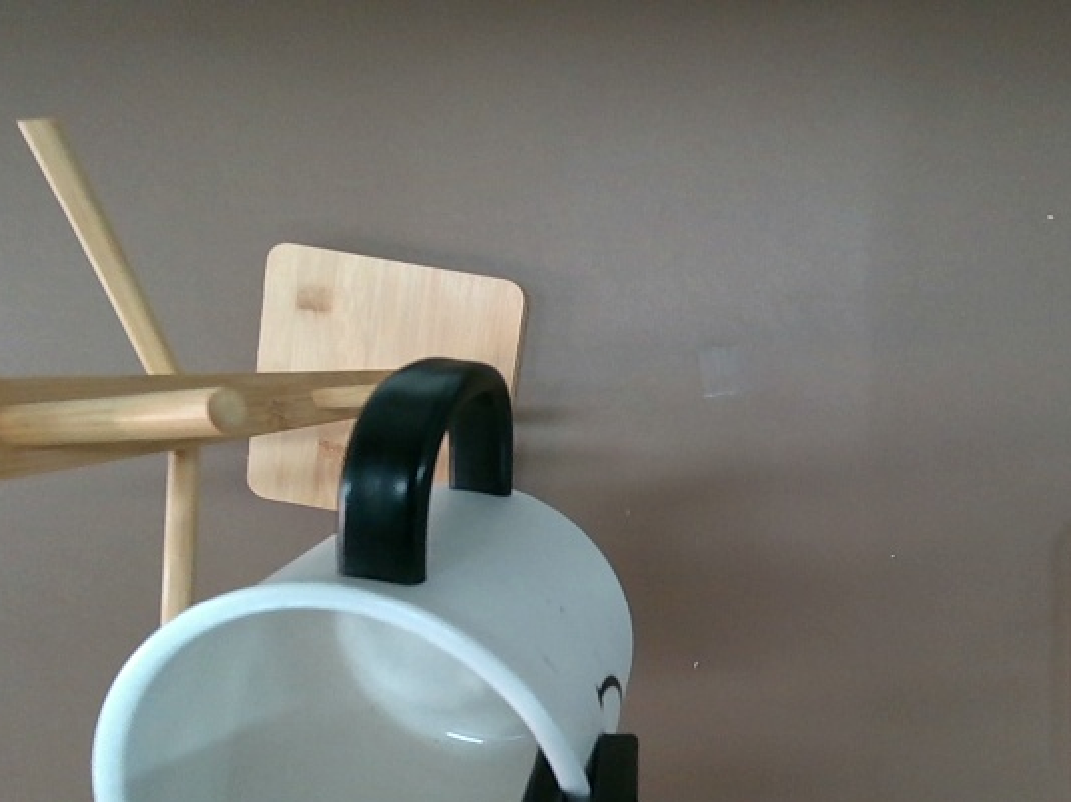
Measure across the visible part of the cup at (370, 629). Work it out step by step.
Actual size ≈ 9.9 cm
Edge pixels: (109, 692), (613, 571)
Apparent size = √((613 - 109)² + (692 - 571)²) = 518 px
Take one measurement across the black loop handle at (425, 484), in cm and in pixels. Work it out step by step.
Actual size ≈ 4.1 cm
Edge pixels: (421, 582), (431, 359)
Apparent size = √((431 - 421)² + (582 - 359)²) = 223 px
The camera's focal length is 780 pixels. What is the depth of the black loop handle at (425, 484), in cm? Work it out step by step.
Distance = focal length × actual size / apparent size = 780 × 4.1 / 223 = 14.3 cm
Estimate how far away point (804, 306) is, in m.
0.472
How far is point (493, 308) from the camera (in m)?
0.471
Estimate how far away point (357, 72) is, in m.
0.460
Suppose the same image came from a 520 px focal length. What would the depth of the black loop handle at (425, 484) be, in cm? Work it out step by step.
Distance = focal length × actual size / apparent size = 520 × 4.1 / 223 = 9.6 cm
